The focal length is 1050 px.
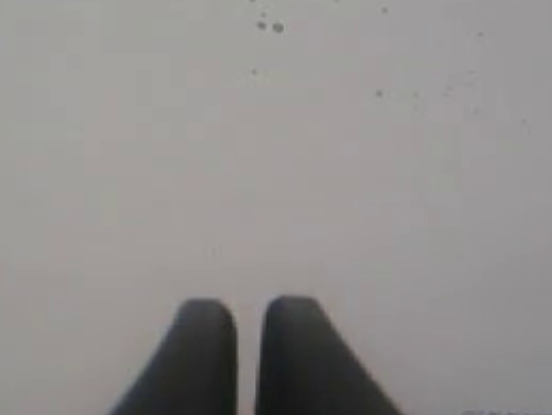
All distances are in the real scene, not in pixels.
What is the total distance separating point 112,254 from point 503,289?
0.246 meters

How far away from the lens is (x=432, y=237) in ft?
2.151

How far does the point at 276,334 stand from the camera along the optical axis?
0.354ft

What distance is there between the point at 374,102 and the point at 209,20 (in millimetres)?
109

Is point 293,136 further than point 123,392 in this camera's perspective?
No

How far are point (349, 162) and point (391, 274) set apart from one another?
3.19 inches

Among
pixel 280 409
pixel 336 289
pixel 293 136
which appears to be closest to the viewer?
pixel 280 409

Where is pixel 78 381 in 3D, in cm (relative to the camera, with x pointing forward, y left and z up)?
(66.7, 12.4, -10.8)

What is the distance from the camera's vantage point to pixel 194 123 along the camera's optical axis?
609 millimetres

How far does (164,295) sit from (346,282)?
113 mm

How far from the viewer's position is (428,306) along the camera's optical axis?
0.675m

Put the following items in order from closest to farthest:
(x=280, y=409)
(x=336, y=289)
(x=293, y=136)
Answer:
(x=280, y=409)
(x=293, y=136)
(x=336, y=289)

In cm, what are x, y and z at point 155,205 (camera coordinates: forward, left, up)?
(62.6, 7.1, 0.1)

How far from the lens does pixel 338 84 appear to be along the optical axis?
61.0 centimetres

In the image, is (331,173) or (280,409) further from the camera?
(331,173)

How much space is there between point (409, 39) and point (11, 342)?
302 millimetres

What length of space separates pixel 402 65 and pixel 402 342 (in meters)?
0.184

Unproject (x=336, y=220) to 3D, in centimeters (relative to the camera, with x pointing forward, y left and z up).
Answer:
(64.3, -3.6, -0.8)

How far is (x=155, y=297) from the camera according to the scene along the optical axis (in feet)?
2.132

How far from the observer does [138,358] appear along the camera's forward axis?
0.665m

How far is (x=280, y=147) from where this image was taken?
62.1 centimetres

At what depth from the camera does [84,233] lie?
0.627 metres

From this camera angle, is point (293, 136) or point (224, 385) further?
point (293, 136)
